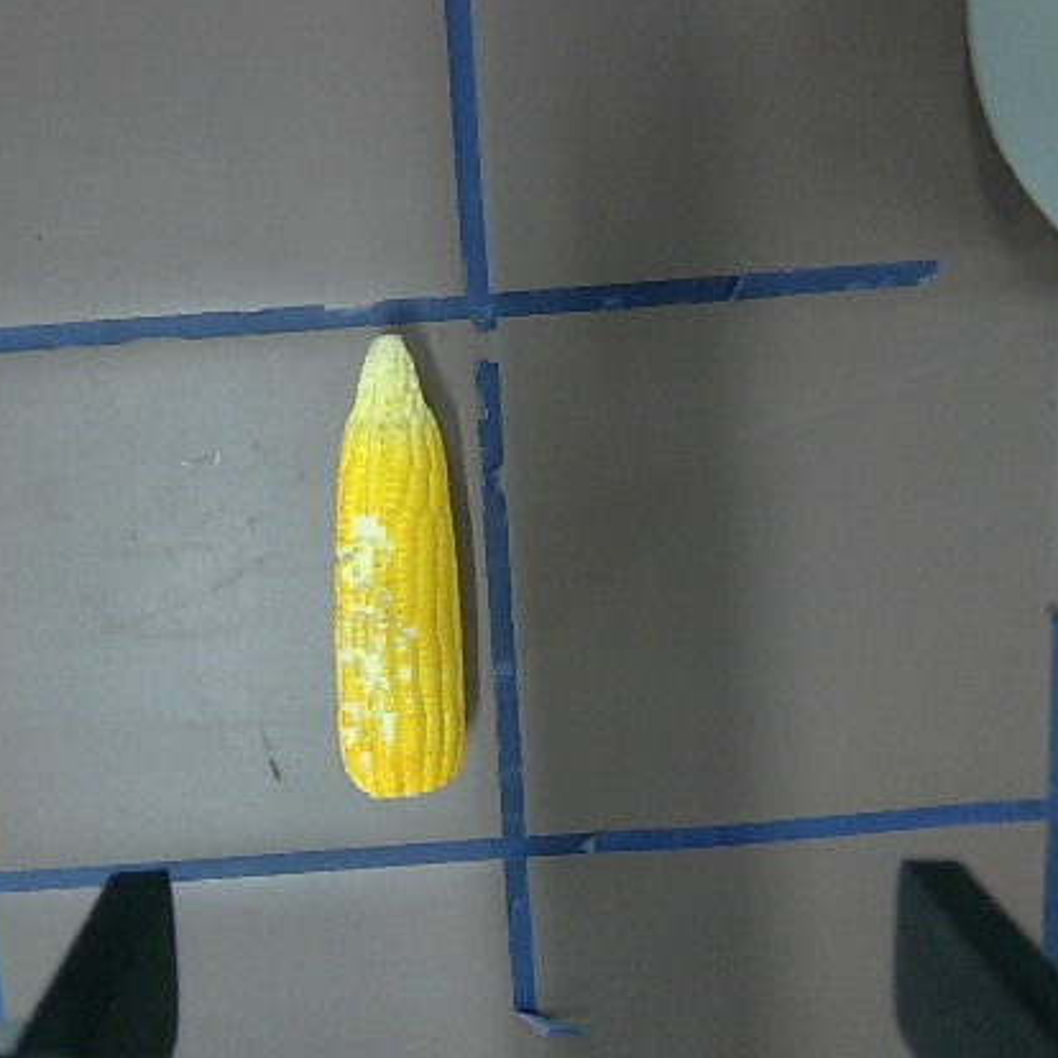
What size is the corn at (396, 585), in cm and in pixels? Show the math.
True span ≈ 18.6 cm
Edges: (387, 335), (404, 795)
Span in the image = sqrt((404 - 387)^2 + (795 - 335)^2) = 460 px
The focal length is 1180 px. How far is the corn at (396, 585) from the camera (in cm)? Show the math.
Depth = focal length * true span / span in the image = 1180 * 18.6 / 460 = 47.7 cm
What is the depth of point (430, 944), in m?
0.539
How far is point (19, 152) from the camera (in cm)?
47.0
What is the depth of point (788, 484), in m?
0.497
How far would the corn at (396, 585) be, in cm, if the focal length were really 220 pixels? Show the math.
Depth = focal length * true span / span in the image = 220 * 18.6 / 460 = 8.9 cm
